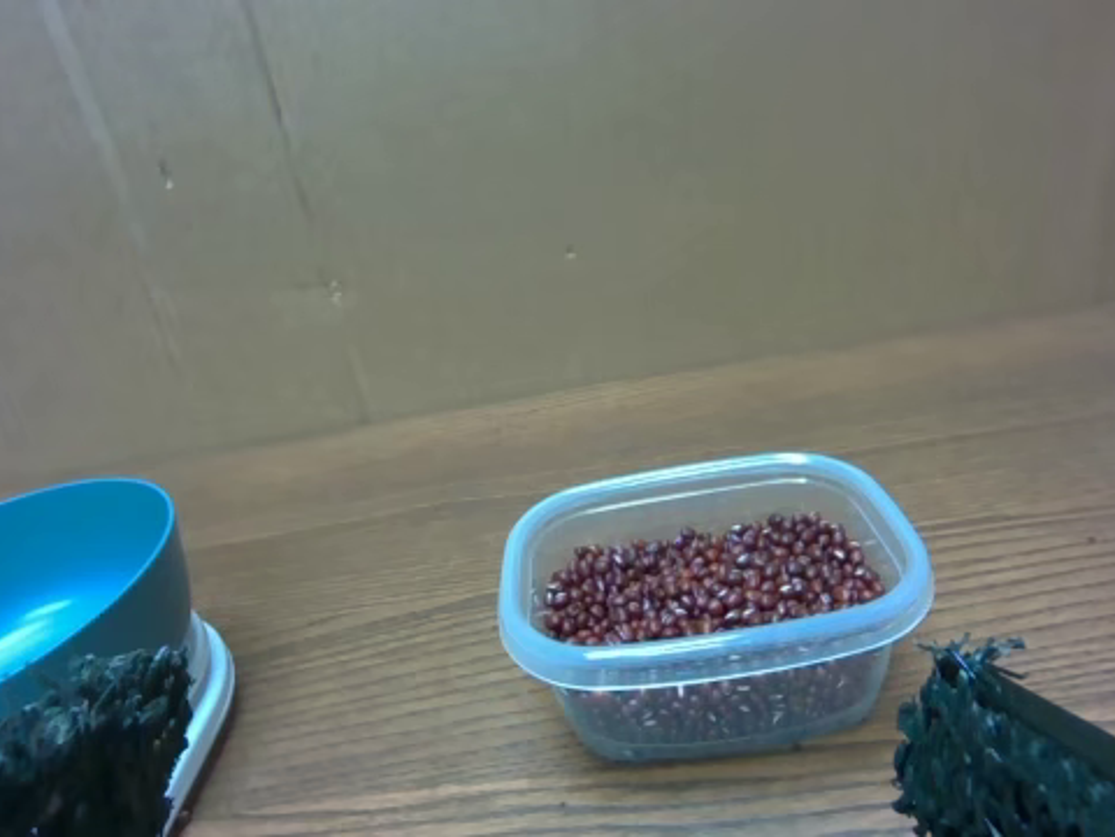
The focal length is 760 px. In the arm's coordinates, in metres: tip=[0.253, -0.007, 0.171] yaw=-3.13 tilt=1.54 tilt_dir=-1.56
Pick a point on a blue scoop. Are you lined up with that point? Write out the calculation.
Blue scoop: at (40, 582)
Going straight down, the gripper lands: below the picture
Offset right in the picture ≈ -0.291 m
Offset up in the picture ≈ 0.233 m
Picture right, in the arm's axes = (cos(yaw), sin(yaw)) = (cos(-3.13), sin(-3.13)) = (-1.000, -0.012)
Picture up, in the arm's axes = (-sin(yaw), cos(yaw)) = (0.012, -1.000)
Move = offset right × picture right + offset up × picture up = -0.291 × (-1.000, -0.012) + 0.233 × (0.012, -1.000) = (0.294, -0.230) m
Target = tip + move = (0.253, -0.007) + (0.294, -0.230) = (0.547, -0.237) m
Distance to move = √(0.294² + (-0.230)²) = 0.373 m
Lined up (within 0.02 m)? 0.373 ≥ 0.02, so no
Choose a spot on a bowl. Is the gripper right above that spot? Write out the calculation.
Bowl: at (746, 689)
Going straight down, the gripper lands: below the picture
Offset right in the picture ≈ 0.042 m
Offset up in the picture ≈ 0.124 m
Picture right, in the arm's axes = (cos(yaw), sin(yaw)) = (cos(-3.13), sin(-3.13)) = (-1.000, -0.012)
Picture up, in the arm's axes = (-sin(yaw), cos(yaw)) = (0.012, -1.000)
Move = offset right × picture right + offset up × picture up = 0.042 × (-1.000, -0.012) + 0.124 × (0.012, -1.000) = (-0.041, -0.125) m
Target = tip + move = (0.253, -0.007) + (-0.041, -0.125) = (0.212, -0.132) m
Distance to move = √((-0.041)² + (-0.125)²) = 0.132 m
Lined up (within 0.02 m)? 0.132 ≥ 0.02, so no
